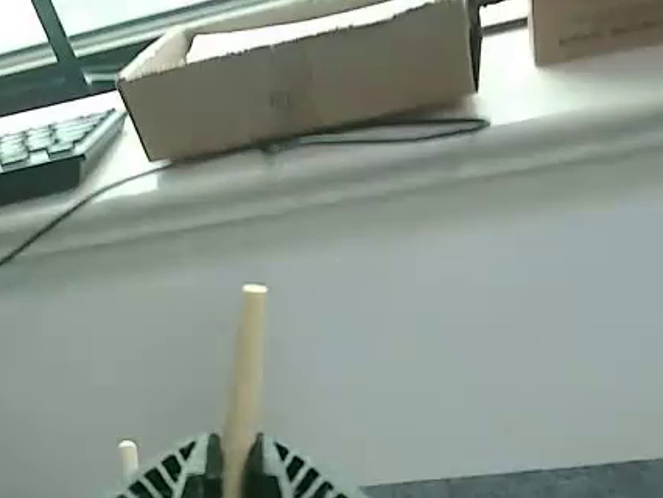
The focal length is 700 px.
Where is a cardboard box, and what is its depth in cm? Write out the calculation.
Position in the image: (406, 61)
Endpoints: (128, 109), (477, 24)
Size in the image = sqrt((477 - 128)^2 + (109 - 24)^2) = 359 px
True size ≈ 18.6 cm
Depth = focal length * true size / size in the image = 700 * 18.6 / 359 = 36.3 cm
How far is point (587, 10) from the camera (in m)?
0.384
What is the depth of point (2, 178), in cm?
42.3
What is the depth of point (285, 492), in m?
0.110
